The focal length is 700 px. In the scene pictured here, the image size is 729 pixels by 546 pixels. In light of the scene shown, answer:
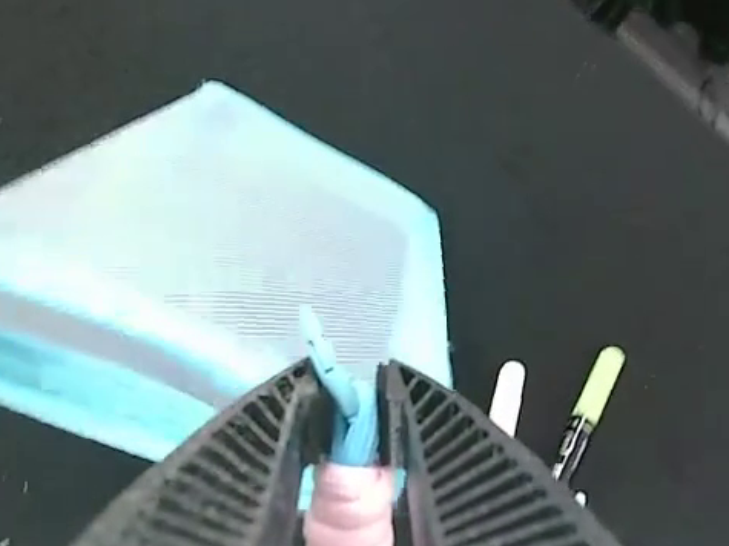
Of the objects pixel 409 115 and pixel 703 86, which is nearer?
pixel 409 115

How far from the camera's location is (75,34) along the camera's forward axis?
332mm

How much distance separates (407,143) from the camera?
0.36 m

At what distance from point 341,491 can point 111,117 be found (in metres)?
0.25

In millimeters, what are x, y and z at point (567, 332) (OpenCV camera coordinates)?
(101, 29, 343)

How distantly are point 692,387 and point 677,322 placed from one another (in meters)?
0.03

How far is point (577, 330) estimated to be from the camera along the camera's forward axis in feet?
1.13

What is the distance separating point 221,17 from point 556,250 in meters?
0.21

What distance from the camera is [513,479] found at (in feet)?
0.32

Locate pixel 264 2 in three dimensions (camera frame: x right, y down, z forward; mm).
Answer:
(-52, -143, 369)

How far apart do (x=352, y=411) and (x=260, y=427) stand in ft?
0.07

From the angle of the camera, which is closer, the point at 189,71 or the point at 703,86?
the point at 189,71

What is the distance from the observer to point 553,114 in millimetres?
391

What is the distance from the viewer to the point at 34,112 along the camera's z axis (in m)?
0.31

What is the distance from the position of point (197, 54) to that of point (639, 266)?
0.25 m

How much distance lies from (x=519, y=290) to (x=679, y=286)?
0.309ft

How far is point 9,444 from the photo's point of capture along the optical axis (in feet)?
0.88

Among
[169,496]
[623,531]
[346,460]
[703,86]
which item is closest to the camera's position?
[169,496]

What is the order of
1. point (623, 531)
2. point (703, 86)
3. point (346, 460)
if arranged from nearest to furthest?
1. point (346, 460)
2. point (623, 531)
3. point (703, 86)

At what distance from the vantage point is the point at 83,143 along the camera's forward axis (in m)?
0.32

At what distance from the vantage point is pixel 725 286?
1.230 feet

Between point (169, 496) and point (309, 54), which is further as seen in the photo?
point (309, 54)

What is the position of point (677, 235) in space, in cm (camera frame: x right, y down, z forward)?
(17.4, -2.1, 38.0)
